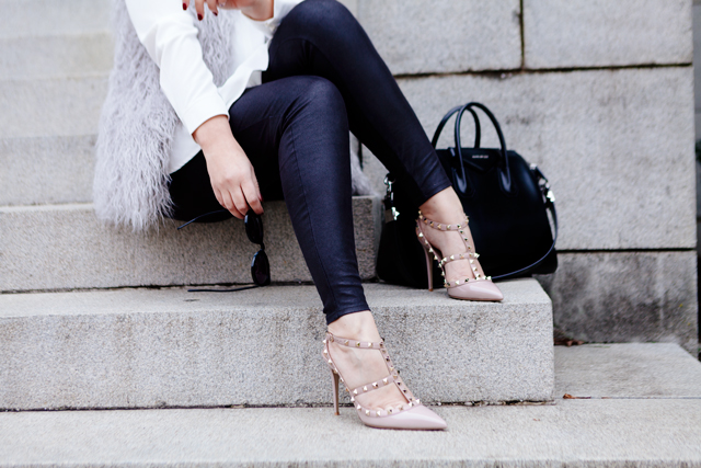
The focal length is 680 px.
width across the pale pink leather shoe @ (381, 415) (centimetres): 9
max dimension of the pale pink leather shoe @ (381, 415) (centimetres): 22
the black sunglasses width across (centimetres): 14
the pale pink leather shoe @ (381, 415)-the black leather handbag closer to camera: pale pink leather shoe
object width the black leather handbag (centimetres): 33
